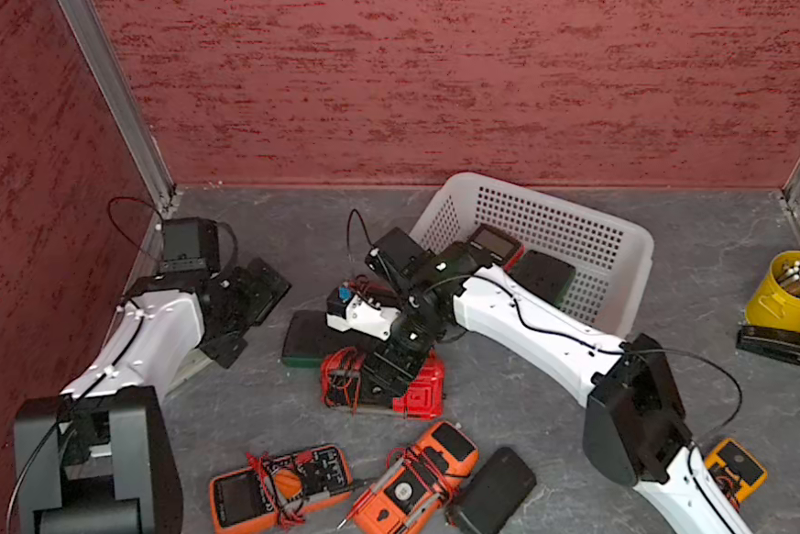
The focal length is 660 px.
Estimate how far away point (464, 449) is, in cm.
88.0
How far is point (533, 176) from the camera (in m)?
1.256
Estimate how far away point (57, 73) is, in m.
0.949
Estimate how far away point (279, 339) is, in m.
1.025
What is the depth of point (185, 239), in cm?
74.1
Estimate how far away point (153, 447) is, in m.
0.475
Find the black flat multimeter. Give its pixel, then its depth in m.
(497, 489), 0.856 m
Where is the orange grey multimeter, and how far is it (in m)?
(258, 497), 0.829 m
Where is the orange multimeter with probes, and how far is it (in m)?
(414, 482), 0.846 m
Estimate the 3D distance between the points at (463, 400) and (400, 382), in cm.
16.4
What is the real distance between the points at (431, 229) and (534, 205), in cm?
17.8
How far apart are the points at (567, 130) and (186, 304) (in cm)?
75.0
